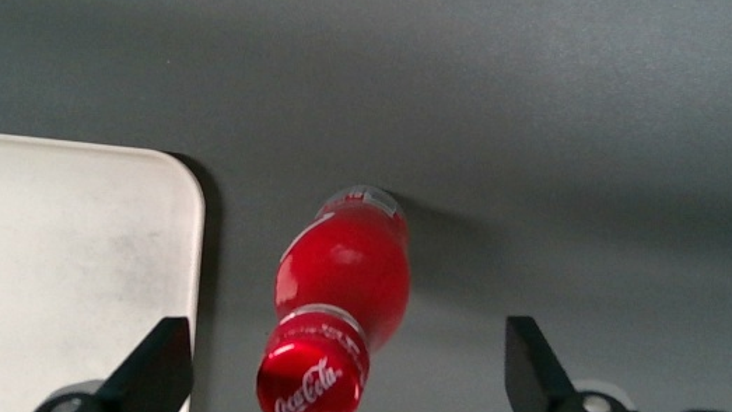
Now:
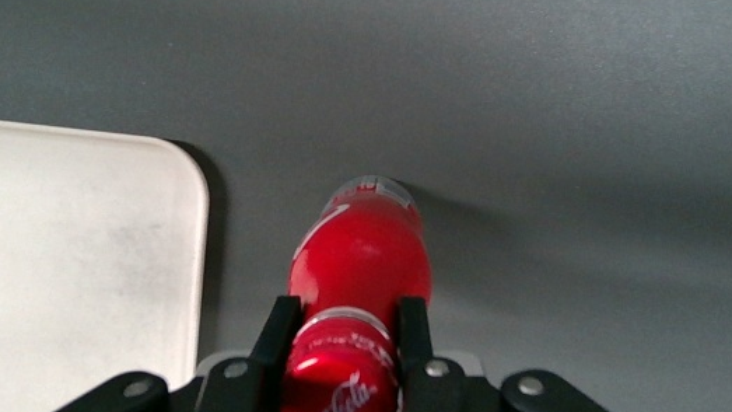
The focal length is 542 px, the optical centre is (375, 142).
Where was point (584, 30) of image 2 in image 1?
[558, 46]
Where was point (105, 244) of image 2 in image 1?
[106, 252]
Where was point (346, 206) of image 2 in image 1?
[331, 214]
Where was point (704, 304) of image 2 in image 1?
[676, 305]
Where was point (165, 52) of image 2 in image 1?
[163, 69]
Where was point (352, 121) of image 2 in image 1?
[340, 133]
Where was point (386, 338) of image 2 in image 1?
[356, 330]
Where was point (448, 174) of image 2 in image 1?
[432, 183]
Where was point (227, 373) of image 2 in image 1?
on the gripper
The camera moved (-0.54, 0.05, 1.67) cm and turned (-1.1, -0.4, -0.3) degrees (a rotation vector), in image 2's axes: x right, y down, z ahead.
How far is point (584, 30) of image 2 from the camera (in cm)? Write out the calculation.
Match in image 1: (558, 46)
Lens distortion: small
Without the rotation = (558, 46) rotated by (1.1, 0.4, 0.3) degrees = (563, 36)
Shift in x = 563 - 584 = -21 px
Pixels from centre = 563 - 375 = 188 px
Depth = (focal length * move right - pixels from centre * move ahead) / shift = (542 * (-0.54) - 188 * 1.67) / (-21) = (-292.68 - 313.96) / (-21) = -606.64 / (-21) = 28.9 cm
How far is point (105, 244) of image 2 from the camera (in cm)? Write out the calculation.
Match in image 1: (106, 252)
Lens distortion: small
Without the rotation = (106, 252) rotated by (1.1, 0.4, 0.3) degrees = (111, 239)
Shift in x = 111 - 105 = 6 px, too small to triangulate
Depth by eye: about 29.9 cm
